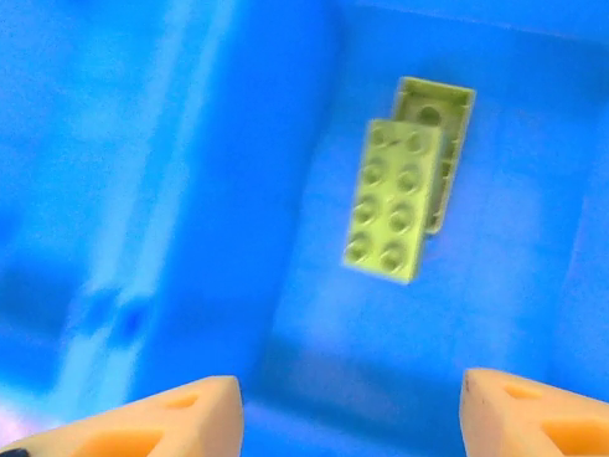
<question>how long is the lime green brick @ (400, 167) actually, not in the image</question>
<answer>~6.3 cm</answer>
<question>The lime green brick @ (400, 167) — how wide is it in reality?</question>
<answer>~3.2 cm</answer>
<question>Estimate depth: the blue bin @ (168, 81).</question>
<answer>~13.6 cm</answer>
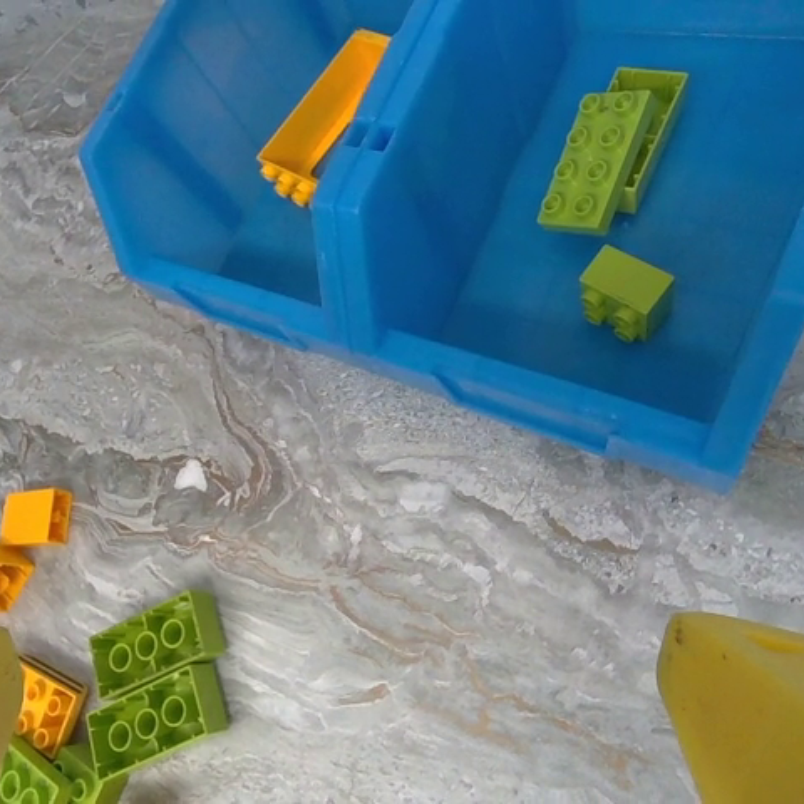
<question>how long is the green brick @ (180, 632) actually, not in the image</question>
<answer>~6.8 cm</answer>
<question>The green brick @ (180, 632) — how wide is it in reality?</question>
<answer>~3.1 cm</answer>
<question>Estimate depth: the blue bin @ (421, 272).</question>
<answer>~28.9 cm</answer>
